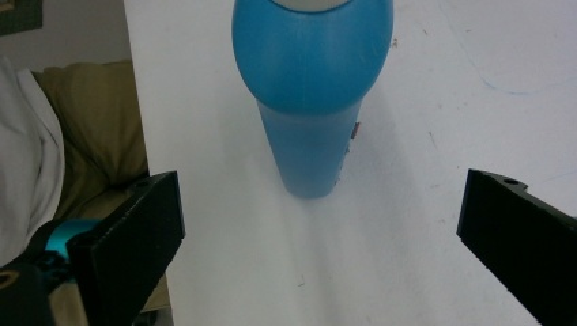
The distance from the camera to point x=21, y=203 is 12.7 inches.
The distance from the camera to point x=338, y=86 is 3.4 inches.
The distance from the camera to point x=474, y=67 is 10.3 inches.
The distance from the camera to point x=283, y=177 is 7.6 inches.
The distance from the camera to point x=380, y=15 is 3.4 inches.
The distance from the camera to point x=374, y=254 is 8.7 inches.
